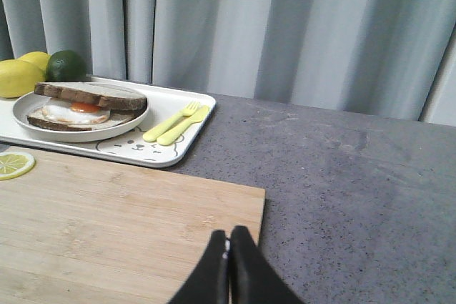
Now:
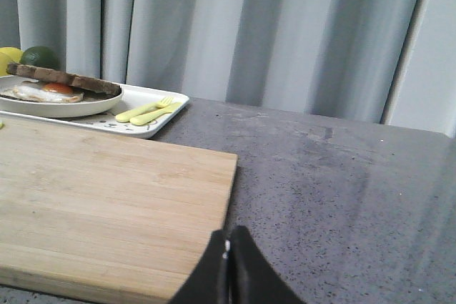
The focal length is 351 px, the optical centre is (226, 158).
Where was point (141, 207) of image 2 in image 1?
[169, 277]
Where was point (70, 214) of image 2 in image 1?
[102, 292]
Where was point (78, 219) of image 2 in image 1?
[110, 299]
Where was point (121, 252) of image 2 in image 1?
out of view
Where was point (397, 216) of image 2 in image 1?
[432, 266]
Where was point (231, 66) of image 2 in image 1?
[259, 62]
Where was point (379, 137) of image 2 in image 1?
[417, 143]
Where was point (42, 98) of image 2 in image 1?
[70, 120]
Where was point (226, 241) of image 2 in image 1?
on the gripper
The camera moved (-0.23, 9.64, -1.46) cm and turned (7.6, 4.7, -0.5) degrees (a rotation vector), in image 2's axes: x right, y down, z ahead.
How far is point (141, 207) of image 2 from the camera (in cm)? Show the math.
Same point in image 1: (169, 277)
Lens distortion: small
Corrected for the turn = (169, 277) rotated by (-7.6, -4.7, 0.5) degrees = (133, 334)
Parallax in y = 334 - 207 = 127 px
Pixels from centre = 334 - 158 = 176 px
Depth = (focal length · move down - pixels from centre · move ahead) / parallax = (351 · 9.64 - 176 · (-1.46)) / 127 = (3383.64 - (-256.96)) / 127 = 3640.6 / 127 = 28.7 cm
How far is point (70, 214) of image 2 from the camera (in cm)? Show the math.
Same point in image 1: (102, 292)
Lens distortion: small
Corrected for the turn = (102, 292) rotated by (-7.6, -4.7, 0.5) degrees = (58, 353)
Parallax in y = 353 - 214 = 139 px
Pixels from centre = 353 - 158 = 195 px
Depth = (focal length · move down - pixels from centre · move ahead) / parallax = (351 · 9.64 - 195 · (-1.46)) / 139 = (3383.64 - (-284.7)) / 139 = 3668.34 / 139 = 26.4 cm
